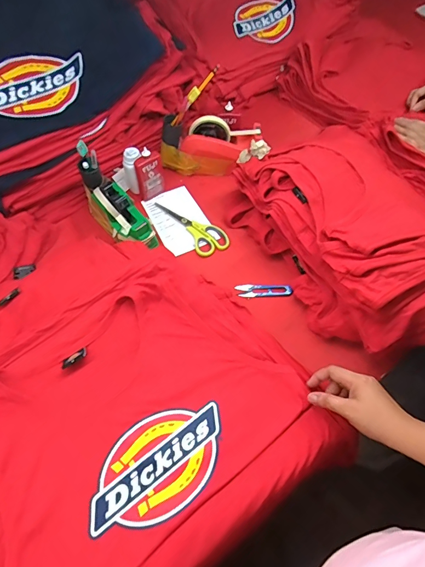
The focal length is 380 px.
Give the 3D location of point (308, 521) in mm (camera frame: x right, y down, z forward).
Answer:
(313, 774, 1242)

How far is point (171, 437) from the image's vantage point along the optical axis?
0.585m

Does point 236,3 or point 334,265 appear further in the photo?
point 236,3

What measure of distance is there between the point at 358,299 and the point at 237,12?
0.834 metres

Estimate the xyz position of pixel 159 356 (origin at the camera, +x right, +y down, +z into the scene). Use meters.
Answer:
(-0.089, 0.122, 0.638)

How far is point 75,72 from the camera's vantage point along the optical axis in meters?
0.775

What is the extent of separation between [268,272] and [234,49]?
22.73 inches

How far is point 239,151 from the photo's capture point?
83.2 cm

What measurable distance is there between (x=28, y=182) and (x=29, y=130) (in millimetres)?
100

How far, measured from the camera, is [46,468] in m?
0.551

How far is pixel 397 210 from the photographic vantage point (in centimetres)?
66.8

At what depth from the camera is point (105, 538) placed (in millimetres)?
521

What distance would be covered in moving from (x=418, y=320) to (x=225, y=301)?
1.055 ft

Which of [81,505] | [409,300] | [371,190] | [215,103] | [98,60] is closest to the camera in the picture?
[81,505]

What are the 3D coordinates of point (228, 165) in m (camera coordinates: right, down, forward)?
(0.036, -0.258, 0.840)

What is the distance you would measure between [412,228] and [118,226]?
533mm

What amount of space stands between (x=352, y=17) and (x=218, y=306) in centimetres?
93.3

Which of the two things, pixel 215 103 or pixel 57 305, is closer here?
pixel 57 305

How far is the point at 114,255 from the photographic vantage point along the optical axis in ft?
2.276

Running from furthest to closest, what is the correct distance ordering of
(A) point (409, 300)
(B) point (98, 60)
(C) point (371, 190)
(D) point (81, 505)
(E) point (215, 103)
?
(E) point (215, 103), (B) point (98, 60), (C) point (371, 190), (A) point (409, 300), (D) point (81, 505)

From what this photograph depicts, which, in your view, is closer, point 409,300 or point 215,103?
point 409,300

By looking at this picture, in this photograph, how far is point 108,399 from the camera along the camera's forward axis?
23.82 inches

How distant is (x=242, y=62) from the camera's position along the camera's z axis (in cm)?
92.0
